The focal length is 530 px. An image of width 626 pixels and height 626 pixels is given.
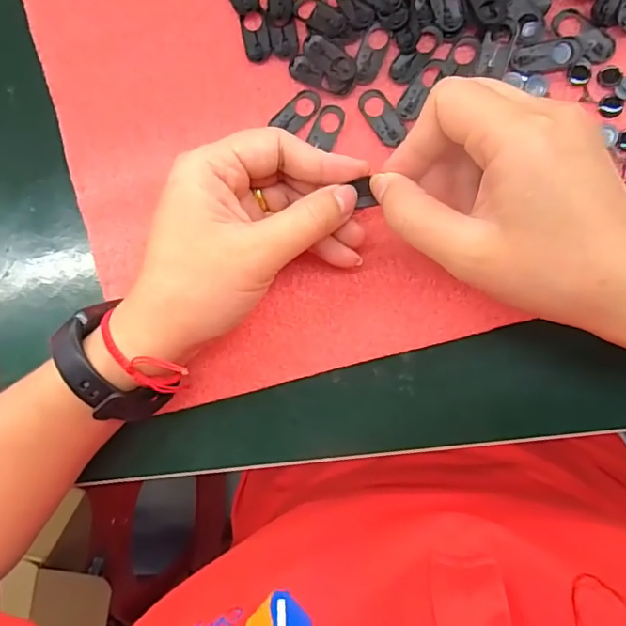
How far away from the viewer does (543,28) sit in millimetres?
247

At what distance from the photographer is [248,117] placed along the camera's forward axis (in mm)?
272

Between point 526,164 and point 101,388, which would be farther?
point 101,388

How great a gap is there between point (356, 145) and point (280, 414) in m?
0.147

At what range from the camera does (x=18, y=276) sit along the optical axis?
0.302m

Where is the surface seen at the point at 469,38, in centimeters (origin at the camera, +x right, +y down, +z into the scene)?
(7.6, -13.5, 25.2)

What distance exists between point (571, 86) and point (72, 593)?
641 millimetres

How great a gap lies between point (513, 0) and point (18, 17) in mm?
274

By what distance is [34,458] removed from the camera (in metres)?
0.244

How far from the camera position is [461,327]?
26.2 centimetres

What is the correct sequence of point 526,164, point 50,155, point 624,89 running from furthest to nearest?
1. point 50,155
2. point 624,89
3. point 526,164

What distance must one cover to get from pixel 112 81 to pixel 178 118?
45 mm

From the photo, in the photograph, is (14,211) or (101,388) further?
(14,211)

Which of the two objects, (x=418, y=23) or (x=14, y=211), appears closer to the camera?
(x=418, y=23)

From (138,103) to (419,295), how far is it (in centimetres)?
18.4

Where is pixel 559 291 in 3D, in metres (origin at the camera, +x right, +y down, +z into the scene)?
(0.088, -0.008, 0.192)

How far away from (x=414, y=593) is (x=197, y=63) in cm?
27.6

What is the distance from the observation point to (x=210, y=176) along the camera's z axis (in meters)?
0.213

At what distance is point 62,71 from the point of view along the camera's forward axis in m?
0.287

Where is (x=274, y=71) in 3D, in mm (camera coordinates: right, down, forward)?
(-20, -127, 268)

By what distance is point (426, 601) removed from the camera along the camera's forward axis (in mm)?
224

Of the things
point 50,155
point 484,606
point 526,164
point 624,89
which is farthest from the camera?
point 50,155

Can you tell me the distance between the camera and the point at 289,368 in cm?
27.6
